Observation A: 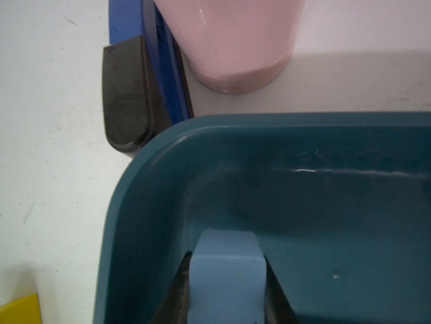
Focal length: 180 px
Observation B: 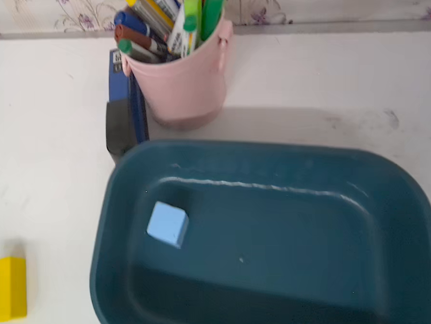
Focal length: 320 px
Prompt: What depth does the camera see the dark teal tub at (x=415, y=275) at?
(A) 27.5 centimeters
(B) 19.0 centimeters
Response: A

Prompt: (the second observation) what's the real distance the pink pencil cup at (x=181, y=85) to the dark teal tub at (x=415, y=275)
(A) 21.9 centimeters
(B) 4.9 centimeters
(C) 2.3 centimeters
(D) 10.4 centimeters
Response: A

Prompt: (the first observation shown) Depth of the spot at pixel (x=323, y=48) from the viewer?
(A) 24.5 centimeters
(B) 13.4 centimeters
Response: B

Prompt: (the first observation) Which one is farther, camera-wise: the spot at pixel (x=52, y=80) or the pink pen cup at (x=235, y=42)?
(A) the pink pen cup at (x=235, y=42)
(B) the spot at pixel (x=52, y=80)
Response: B

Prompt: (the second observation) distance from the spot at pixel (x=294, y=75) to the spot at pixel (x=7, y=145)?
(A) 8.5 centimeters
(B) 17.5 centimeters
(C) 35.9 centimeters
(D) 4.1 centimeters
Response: C

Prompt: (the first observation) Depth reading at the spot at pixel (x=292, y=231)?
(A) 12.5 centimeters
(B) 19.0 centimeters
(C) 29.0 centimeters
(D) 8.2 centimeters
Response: A

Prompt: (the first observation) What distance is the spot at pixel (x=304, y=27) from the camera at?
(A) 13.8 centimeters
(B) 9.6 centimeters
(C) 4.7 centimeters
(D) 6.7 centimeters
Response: A

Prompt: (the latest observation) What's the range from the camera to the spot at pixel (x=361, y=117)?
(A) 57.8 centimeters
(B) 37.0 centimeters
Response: B

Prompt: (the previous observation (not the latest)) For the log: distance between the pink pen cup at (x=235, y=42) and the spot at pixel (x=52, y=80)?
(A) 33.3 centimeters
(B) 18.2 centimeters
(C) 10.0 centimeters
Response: B

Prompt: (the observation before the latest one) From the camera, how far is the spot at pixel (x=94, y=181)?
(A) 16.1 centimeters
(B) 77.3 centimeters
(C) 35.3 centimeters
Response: A

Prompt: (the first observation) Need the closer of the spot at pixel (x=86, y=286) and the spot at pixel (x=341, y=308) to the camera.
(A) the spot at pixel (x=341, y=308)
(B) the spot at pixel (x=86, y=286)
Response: A

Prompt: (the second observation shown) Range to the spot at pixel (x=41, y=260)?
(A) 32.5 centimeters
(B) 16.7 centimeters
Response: A

